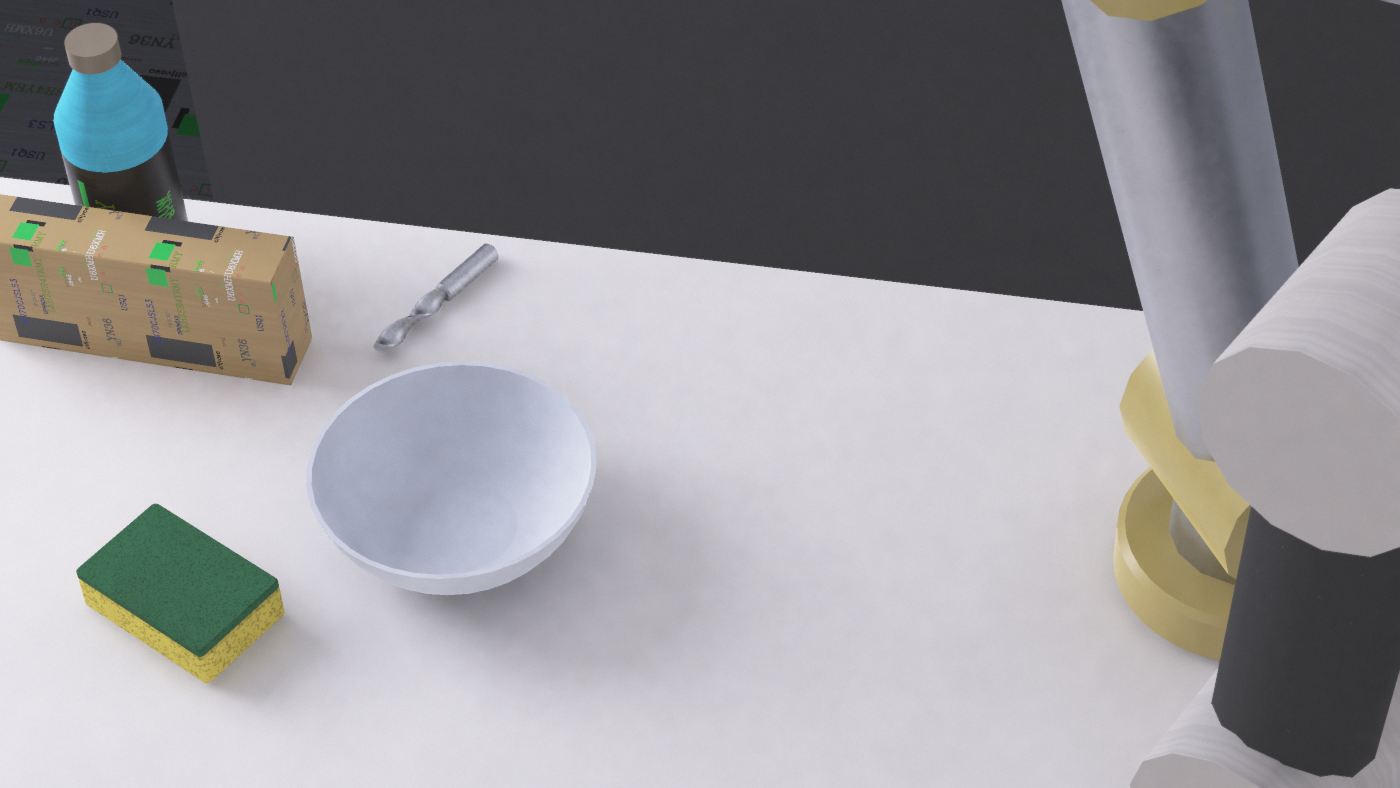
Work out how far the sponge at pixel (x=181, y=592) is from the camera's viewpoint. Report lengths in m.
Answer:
1.54 m.
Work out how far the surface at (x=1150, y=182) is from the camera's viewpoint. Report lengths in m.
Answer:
1.27 m.
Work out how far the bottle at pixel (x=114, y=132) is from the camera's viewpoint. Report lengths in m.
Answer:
1.64 m.
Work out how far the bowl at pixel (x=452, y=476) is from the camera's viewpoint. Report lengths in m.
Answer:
1.62 m.
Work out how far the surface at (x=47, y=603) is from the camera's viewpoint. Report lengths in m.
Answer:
1.57 m.
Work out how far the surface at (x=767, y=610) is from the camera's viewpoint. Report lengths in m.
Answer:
1.56 m.
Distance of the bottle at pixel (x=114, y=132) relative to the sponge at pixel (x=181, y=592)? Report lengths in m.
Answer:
0.28 m.
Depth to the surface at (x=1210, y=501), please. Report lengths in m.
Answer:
1.45 m.
